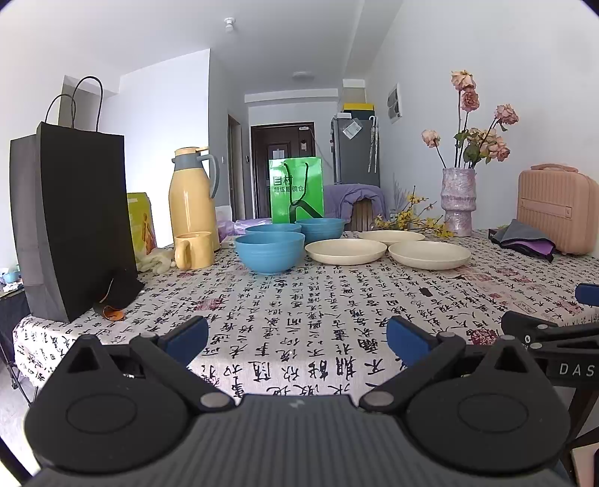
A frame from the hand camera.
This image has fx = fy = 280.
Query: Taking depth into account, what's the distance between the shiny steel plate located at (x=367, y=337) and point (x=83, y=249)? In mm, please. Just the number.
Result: not in view
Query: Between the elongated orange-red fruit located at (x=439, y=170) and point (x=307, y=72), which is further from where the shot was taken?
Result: no elongated orange-red fruit in view
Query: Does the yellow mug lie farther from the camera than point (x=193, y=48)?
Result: no
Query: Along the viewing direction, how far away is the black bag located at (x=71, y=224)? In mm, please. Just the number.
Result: 355
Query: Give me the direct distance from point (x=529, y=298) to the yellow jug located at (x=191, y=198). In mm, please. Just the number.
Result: 820
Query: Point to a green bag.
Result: (x=296, y=191)
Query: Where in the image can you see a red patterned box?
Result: no red patterned box in this image
